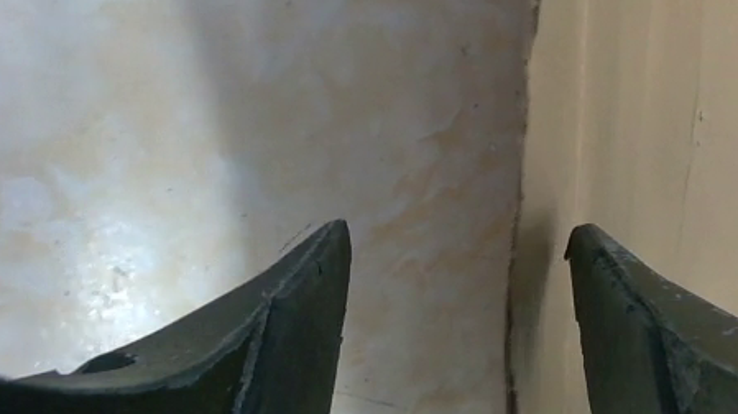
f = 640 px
the cardboard at x=705, y=79 horizontal side vs hand ... Right
fingertip approach distance the cardboard at x=705, y=79 ... 20 cm
